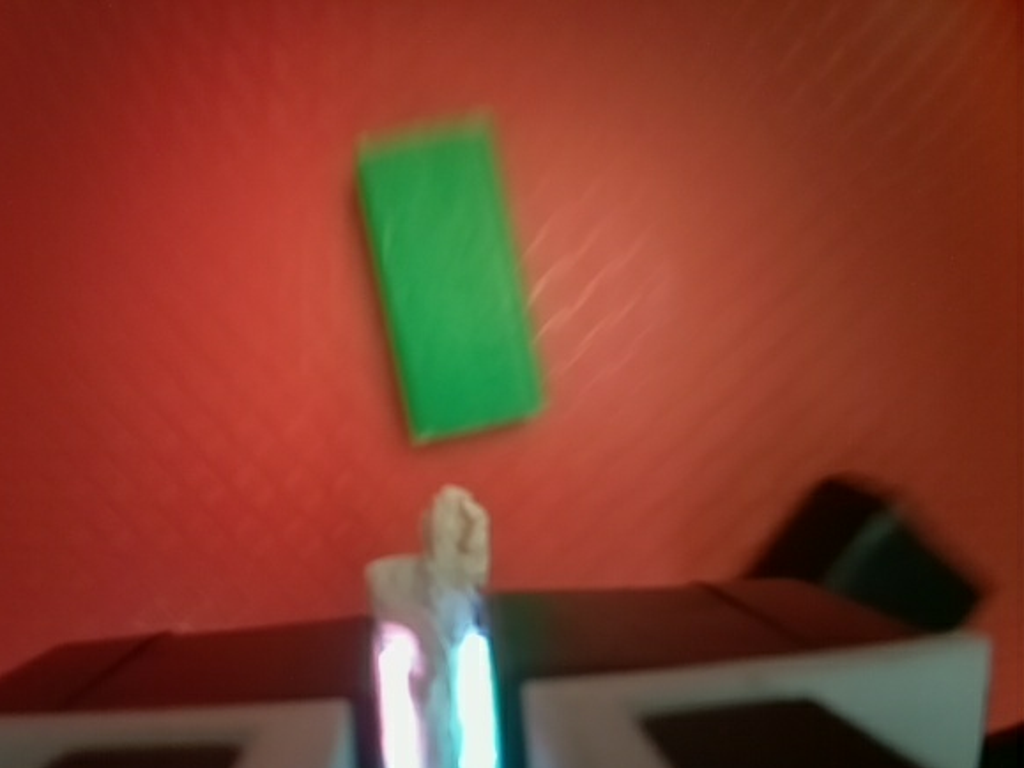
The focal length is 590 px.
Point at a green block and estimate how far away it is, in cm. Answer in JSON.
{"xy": [444, 282], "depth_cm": 12.7}
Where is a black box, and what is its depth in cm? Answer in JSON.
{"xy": [871, 554], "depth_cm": 12.2}
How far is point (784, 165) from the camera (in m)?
0.140
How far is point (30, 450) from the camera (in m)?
0.142
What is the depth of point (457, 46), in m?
0.136
